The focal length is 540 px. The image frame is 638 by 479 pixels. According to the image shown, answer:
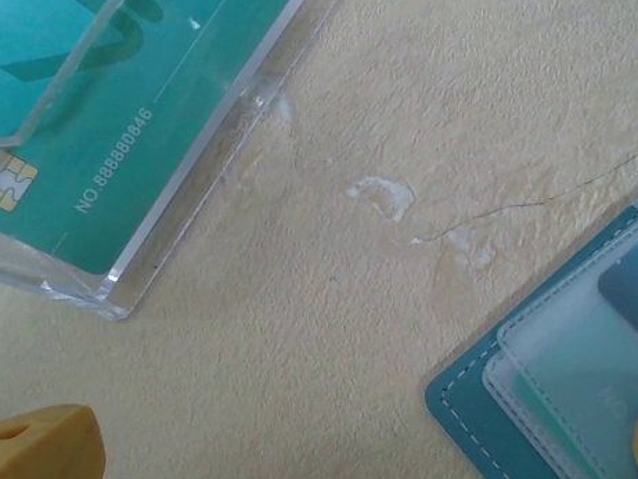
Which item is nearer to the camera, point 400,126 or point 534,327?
point 534,327

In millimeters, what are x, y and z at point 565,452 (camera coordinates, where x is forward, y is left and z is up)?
(97, -45, -39)

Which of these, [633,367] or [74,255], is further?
[74,255]

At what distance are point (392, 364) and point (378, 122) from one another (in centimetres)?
5.5

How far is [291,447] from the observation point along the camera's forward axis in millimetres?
119

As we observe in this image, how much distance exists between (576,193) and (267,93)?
0.077 metres

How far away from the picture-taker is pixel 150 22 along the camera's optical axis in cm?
11.8

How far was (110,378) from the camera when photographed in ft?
0.446

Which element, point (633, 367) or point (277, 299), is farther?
point (277, 299)

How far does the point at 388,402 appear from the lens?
11.4 centimetres

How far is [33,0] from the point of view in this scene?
110 millimetres

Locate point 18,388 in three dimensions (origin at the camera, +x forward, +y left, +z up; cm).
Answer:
(14.4, 7.6, -3.8)

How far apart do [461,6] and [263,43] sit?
48 millimetres

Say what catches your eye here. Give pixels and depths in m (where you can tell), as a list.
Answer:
- teal-green card (103, 78): 0.118 m
- clear plastic box (212, 132)

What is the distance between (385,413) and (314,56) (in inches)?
3.40

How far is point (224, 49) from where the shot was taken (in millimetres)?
126

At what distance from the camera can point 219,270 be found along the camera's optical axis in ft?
0.433

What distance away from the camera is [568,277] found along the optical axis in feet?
0.341
